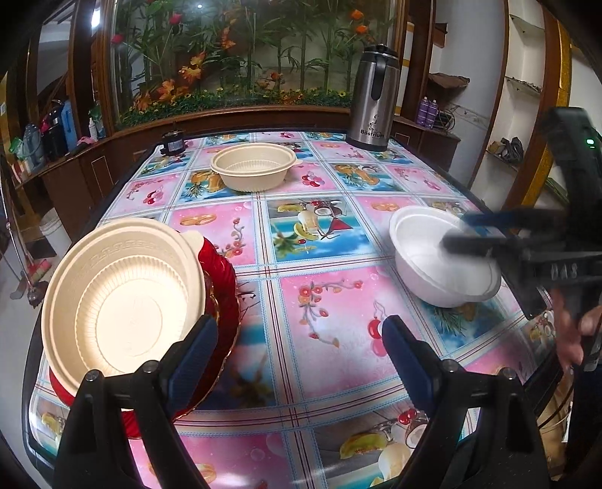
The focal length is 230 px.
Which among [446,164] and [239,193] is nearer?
[239,193]

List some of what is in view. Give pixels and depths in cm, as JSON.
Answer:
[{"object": "white bowl", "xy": [440, 260], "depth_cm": 26.9}, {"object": "cream bowl", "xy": [120, 297], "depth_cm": 16.2}]

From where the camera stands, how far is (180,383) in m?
0.067

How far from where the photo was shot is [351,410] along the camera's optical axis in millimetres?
147

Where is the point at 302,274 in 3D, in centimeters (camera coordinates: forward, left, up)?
(24.9, -0.2, -2.3)

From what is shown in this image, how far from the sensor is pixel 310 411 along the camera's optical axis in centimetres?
14.7

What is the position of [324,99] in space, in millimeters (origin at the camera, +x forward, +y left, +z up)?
(1210, -152, 961)

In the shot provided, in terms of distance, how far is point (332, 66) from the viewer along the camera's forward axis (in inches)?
42.81

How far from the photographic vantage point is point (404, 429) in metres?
0.131

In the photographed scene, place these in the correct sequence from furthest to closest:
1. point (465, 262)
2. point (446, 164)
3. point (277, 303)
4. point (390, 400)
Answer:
point (446, 164) > point (465, 262) > point (277, 303) > point (390, 400)

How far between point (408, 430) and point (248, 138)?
688 mm

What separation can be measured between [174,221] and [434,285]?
338mm

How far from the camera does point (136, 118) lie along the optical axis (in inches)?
37.38

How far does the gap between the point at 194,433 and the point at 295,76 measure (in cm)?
155.7

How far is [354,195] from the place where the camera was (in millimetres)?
380

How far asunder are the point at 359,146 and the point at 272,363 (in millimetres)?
603

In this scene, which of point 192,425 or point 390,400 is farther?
point 390,400

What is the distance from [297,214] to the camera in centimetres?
32.8
